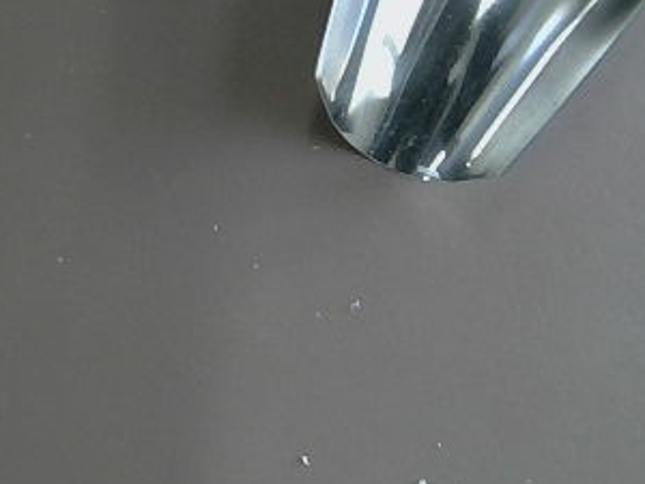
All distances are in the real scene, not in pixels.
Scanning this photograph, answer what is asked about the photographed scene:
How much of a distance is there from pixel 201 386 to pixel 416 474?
77 millimetres

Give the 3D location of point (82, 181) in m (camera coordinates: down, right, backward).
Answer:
(-0.020, -0.082, -0.333)

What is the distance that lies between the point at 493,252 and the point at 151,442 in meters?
0.131

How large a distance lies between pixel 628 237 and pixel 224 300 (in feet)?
0.444

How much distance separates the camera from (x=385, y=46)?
12.54 inches

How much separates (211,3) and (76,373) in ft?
0.440

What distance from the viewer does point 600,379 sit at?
33.9 centimetres

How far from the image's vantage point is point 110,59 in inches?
13.12

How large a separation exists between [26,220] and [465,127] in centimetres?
14.9

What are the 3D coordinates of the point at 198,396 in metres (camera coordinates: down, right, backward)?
(0.052, -0.042, -0.334)

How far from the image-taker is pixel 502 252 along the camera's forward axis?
33.8 centimetres

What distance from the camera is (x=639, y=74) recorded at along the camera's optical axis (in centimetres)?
34.0

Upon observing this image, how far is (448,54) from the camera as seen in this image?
1.042 feet

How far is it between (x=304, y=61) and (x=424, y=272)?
0.268 ft

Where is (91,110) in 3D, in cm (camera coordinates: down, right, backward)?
(-4.5, -7.9, -33.3)

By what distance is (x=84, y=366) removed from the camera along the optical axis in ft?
1.091

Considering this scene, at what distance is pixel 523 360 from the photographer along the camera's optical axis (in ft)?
1.109

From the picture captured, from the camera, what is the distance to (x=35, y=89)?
33.2 centimetres
